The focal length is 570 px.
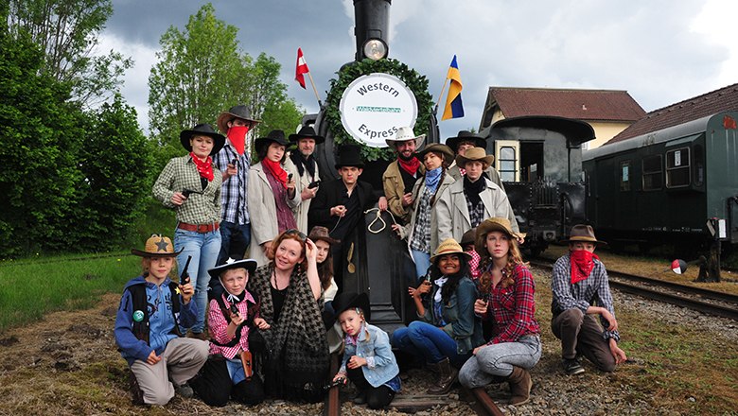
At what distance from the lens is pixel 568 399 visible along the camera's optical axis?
12.1ft

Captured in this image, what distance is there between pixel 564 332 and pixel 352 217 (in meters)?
2.00

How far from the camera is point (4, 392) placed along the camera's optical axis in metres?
3.51

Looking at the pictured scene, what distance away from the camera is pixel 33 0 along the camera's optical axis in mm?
20500

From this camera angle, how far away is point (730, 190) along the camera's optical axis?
36.4 ft

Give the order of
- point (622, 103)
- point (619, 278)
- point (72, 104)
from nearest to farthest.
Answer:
point (619, 278), point (72, 104), point (622, 103)

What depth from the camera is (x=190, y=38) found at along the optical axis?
76.2 feet

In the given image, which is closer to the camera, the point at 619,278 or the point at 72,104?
the point at 619,278

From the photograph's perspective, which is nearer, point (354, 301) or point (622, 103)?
point (354, 301)

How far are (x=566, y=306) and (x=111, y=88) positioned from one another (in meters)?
21.7

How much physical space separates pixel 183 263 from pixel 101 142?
42.2 feet

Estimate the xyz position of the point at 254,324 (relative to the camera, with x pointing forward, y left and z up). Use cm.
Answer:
(384, 77, -79)

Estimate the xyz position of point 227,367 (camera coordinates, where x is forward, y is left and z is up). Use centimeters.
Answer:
(378, 94, -105)

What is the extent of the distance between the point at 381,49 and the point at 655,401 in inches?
157

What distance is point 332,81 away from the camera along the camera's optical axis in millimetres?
5738

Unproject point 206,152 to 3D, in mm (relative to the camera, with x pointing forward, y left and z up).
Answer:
(4648, 1319, 450)

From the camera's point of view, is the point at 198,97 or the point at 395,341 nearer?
the point at 395,341

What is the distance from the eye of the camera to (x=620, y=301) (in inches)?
315

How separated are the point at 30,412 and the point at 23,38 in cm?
1297

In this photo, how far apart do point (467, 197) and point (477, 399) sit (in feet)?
5.57

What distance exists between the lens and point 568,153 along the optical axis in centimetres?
1251

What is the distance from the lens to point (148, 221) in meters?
20.5

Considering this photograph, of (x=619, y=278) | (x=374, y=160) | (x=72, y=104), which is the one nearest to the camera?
(x=374, y=160)
